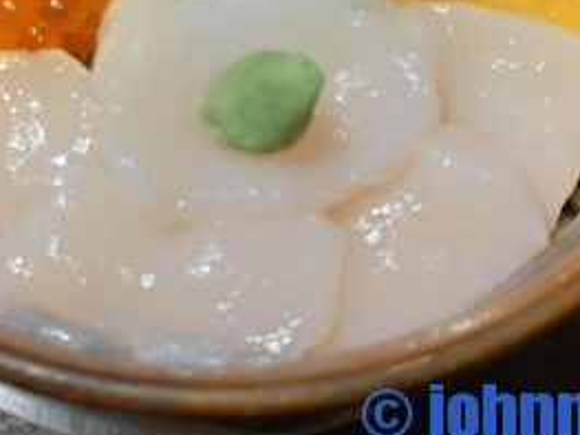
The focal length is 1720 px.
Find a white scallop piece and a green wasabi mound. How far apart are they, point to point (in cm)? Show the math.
White scallop piece: at (168, 277), depth ≈ 23.7 cm
Green wasabi mound: at (263, 102), depth ≈ 23.8 cm
Offset in the image plane ≈ 2.7 cm
Depth offset = 23.8 − 23.7 = 0.1 cm
Straight-line distance = √(offset in the image plane² + depth offset²) = √(2.7² + 0.1²) = 2.7 cm
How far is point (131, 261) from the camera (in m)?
0.239
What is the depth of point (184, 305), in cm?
23.5
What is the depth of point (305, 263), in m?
0.236
